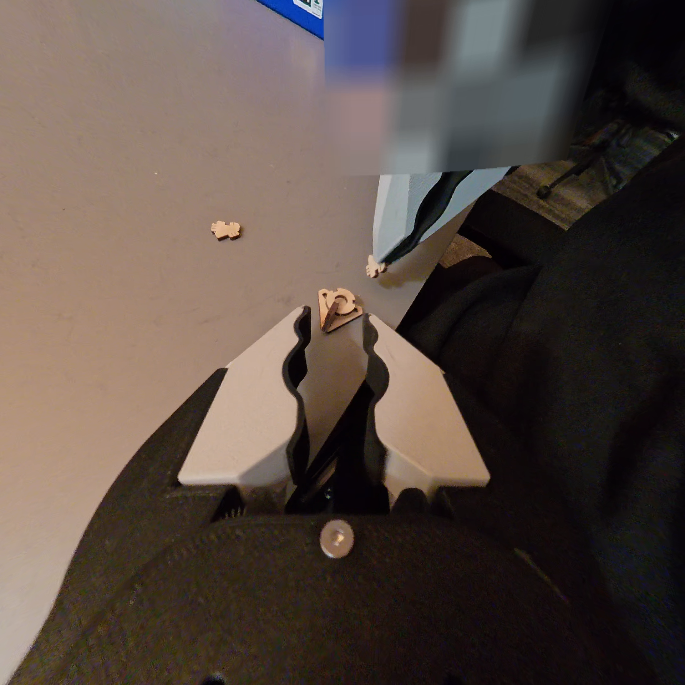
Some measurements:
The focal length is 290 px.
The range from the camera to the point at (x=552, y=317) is 147 mm.
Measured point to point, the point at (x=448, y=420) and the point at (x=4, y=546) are 155 mm apart.
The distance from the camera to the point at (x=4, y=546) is 99 mm.
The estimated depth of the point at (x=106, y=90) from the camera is 218 mm.
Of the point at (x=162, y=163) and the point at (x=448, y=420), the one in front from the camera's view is the point at (x=448, y=420).
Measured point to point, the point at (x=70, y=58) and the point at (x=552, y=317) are 391 mm apart.
